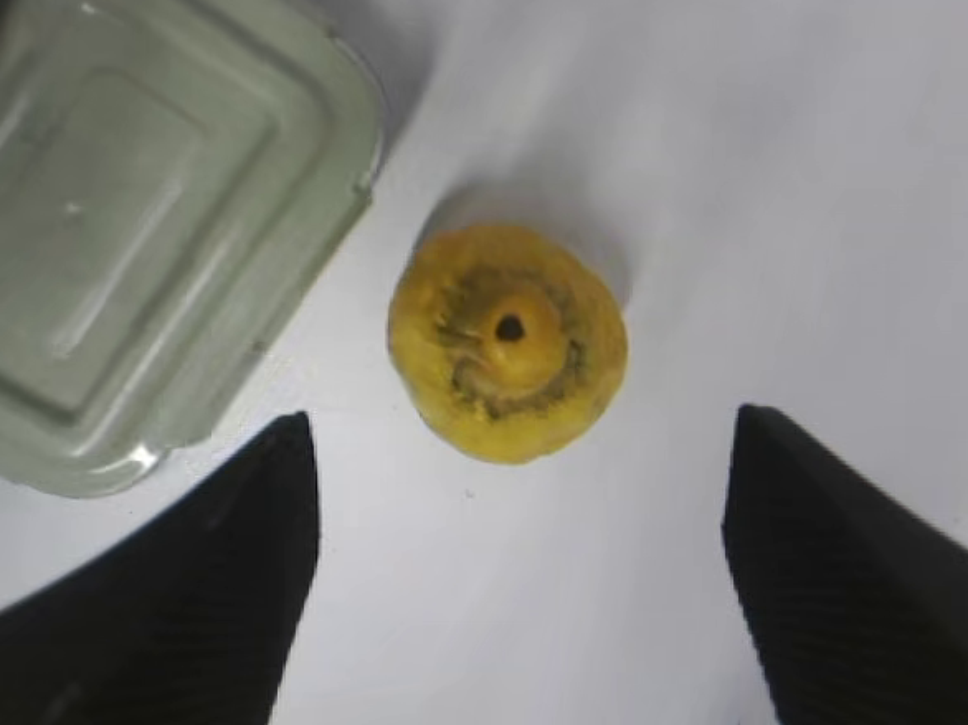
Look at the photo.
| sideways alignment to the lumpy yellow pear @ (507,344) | left by 0.3 centimetres |
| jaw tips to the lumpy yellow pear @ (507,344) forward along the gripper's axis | 6.8 centimetres |
